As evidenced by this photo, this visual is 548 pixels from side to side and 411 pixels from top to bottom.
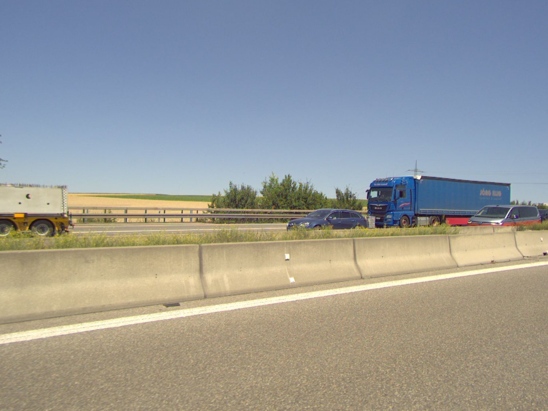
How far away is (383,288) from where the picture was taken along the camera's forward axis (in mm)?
6534

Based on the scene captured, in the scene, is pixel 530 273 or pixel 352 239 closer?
pixel 352 239

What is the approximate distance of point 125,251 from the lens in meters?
5.07

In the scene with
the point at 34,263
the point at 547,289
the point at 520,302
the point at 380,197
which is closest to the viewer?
the point at 34,263

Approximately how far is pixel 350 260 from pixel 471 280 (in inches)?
94.2

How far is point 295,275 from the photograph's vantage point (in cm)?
676

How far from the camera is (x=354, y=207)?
3666 centimetres

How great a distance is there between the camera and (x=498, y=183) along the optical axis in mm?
34992

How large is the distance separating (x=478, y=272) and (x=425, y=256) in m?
1.14

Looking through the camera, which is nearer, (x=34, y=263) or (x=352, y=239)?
(x=34, y=263)

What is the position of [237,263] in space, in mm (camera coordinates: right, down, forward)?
(-638, 958, 6143)

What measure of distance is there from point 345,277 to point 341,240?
73 centimetres

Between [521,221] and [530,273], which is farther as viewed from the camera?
[521,221]

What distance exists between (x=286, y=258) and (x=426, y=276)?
3.19 meters

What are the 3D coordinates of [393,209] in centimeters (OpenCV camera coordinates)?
(875, 29, 2701)

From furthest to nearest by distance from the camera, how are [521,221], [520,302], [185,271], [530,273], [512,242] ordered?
[521,221] → [512,242] → [530,273] → [520,302] → [185,271]

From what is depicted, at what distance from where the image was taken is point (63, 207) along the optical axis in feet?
48.2

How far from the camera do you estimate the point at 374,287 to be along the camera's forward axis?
6542 millimetres

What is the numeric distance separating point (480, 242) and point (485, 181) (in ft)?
88.1

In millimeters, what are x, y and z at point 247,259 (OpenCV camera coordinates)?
(-479, 913, 6239)

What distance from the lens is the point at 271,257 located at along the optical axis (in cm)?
651

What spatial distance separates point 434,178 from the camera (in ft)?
97.0

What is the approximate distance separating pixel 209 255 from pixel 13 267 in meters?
2.69
